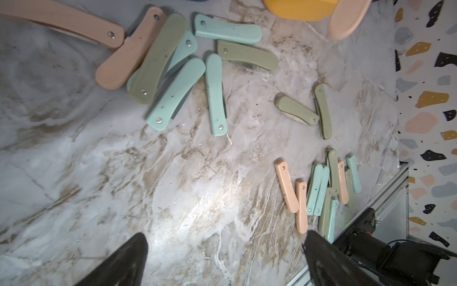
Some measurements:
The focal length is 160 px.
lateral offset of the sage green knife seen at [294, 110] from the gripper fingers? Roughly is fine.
right by 11 centimeters
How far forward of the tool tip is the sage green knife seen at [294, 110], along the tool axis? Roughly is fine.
approx. 20 centimeters
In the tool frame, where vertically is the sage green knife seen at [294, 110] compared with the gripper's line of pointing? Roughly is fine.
up by 2 centimeters
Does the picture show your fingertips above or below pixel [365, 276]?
above
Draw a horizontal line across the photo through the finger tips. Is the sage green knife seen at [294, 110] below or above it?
above
